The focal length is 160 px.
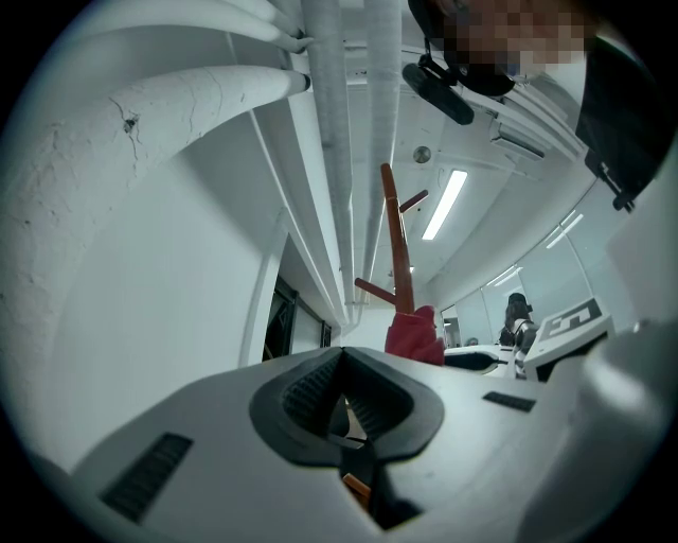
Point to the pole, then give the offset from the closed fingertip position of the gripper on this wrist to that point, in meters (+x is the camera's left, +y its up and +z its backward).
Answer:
(396,248), offset (-0.100, 0.094, -0.183)

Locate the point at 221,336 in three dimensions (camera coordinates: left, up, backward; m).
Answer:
(0.339, -0.192, -0.376)

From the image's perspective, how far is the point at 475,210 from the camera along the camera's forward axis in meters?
2.290

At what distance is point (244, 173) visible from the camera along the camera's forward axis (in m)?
0.461

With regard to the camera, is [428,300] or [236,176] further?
[428,300]

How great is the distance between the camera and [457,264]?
3811 mm

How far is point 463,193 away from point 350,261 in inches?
88.52

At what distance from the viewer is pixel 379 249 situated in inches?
136.59

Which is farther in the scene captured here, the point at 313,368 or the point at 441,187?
the point at 441,187

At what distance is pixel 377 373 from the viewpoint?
0.244ft

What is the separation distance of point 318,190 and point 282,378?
1.006 m

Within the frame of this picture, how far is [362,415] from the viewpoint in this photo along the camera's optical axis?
0.080 metres

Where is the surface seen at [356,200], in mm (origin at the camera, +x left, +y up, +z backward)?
(-246, 1041, -2286)

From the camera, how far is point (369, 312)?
519.0 centimetres

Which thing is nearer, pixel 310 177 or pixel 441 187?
pixel 310 177

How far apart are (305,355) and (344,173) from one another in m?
0.788

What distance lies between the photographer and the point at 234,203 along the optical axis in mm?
436

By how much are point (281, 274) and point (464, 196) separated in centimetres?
289.8
